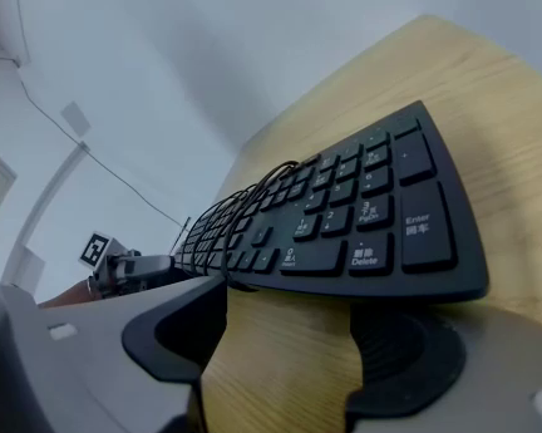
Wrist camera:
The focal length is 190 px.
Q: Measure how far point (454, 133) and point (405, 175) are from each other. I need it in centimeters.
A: approx 8.7 centimeters
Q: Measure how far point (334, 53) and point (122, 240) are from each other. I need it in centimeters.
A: approx 122.8 centimeters
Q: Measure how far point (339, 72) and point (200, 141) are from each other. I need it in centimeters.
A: approx 53.1 centimeters
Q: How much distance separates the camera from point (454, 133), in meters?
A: Maybe 0.093 meters.
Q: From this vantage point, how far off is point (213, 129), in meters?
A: Roughly 0.587 meters from the viewpoint.
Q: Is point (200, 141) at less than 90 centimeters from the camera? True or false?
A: true
